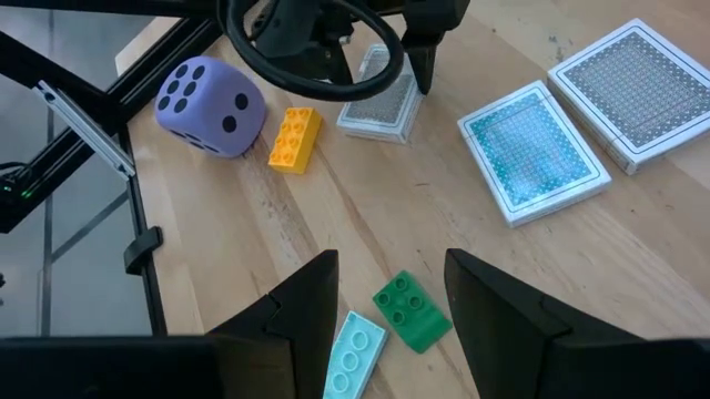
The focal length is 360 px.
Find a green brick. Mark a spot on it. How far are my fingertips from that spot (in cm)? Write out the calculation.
Where the fingertips would meet: at (391, 262), depth ≈ 10.9 cm
Green brick: at (411, 310), depth ≈ 24.4 cm
Ahead = object depth - fingertip depth = 24.4 - 10.9 = 13.5 cm
Right of the fingertips ≈ 2.7 cm
Down from the fingertips ≈ 5.6 cm
Distance = √(ahead² + right² + down²) = √(13.5² + 2.7² + 5.6²) = 14.9 cm
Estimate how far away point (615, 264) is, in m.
0.22
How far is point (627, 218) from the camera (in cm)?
22.3
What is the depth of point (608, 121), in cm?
23.0
